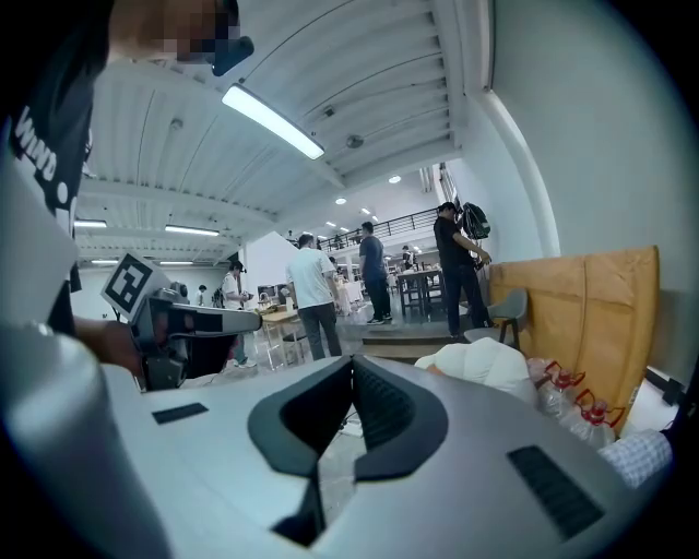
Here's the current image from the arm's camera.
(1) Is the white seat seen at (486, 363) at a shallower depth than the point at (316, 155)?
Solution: yes
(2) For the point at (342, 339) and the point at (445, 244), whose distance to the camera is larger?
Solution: Between the point at (445, 244) and the point at (342, 339), the one that lies farther from the camera is the point at (342, 339).
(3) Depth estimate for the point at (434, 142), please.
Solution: In this image, the depth of the point at (434, 142) is roughly 1.91 m.
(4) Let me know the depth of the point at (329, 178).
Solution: The depth of the point at (329, 178) is 2.35 m.
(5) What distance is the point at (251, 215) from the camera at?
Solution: Relative to the camera, the point at (251, 215) sits at a depth of 3.06 m.
